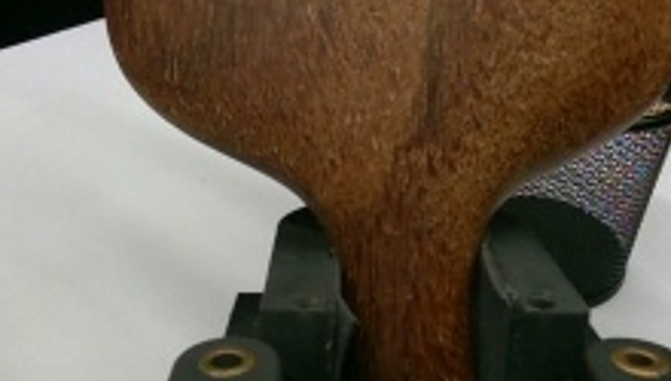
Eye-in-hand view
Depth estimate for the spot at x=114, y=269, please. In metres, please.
It's about 0.31 m away.
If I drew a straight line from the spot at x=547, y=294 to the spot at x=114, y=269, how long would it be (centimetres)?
My estimate is 28 cm.
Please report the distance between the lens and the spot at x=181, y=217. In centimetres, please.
Around 35 cm.
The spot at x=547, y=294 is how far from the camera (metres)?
Approximately 0.07 m.
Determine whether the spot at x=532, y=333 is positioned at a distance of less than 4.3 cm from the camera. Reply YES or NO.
NO
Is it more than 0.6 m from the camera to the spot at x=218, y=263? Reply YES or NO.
NO
